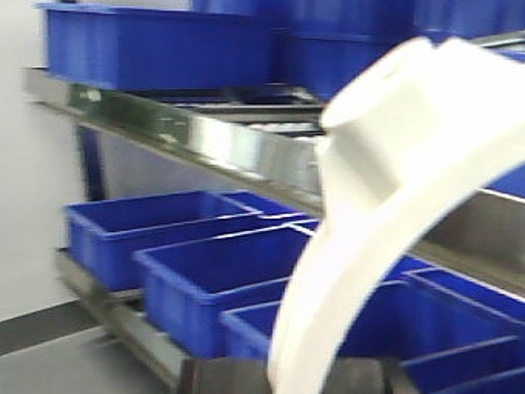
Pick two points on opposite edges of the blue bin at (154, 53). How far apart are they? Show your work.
True size: about 15.6 cm
Endpoints: (152, 88), (157, 11)
Size in pixels = sqrt((157 - 152)^2 + (88 - 11)^2) = 77 px
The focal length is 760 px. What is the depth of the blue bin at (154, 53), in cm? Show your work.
Distance = focal length * true size / size in pixels = 760 * 15.6 / 77 = 154.0 cm
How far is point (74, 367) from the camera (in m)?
2.501
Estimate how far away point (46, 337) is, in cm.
266.3
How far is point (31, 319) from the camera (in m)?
2.614
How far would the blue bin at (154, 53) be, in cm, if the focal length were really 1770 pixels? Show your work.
Distance = focal length * true size / size in pixels = 1770 * 15.6 / 77 = 358.6 cm
